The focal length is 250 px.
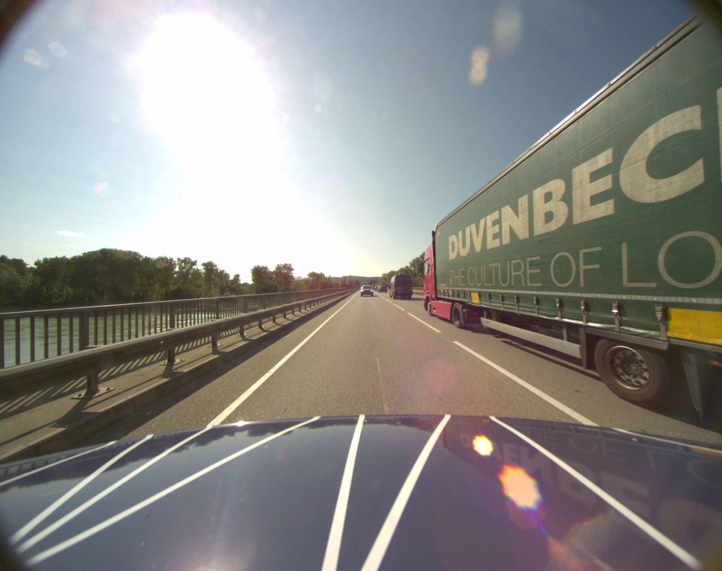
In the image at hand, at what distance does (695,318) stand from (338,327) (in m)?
9.14

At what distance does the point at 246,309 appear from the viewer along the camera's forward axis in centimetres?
995

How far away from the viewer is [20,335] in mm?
3401

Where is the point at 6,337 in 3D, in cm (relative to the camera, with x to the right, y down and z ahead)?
(-464, 64, 331)

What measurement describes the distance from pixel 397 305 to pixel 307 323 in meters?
10.4

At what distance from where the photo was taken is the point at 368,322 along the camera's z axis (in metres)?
11.2

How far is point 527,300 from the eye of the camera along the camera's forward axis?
4.89m

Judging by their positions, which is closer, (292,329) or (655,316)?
(655,316)

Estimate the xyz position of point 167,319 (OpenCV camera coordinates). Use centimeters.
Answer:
(-460, 73, 597)

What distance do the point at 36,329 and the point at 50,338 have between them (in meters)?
0.23

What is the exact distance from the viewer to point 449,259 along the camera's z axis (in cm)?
912

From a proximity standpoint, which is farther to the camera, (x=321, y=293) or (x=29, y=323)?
(x=321, y=293)

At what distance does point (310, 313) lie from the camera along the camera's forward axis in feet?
46.8

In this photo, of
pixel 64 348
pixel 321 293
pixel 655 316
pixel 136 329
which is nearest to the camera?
pixel 655 316

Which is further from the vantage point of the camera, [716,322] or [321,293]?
[321,293]

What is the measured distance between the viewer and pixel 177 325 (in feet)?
21.1

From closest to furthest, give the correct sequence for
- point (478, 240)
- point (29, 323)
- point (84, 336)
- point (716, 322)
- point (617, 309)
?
point (716, 322) → point (617, 309) → point (29, 323) → point (84, 336) → point (478, 240)

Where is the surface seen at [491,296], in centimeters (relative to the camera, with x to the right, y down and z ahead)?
(326, 21, 639)

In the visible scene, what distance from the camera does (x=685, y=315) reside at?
2.45m

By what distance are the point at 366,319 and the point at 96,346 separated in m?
9.24

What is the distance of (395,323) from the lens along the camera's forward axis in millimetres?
10963

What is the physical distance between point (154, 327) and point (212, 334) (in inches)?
54.5

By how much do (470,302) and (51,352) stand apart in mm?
8662
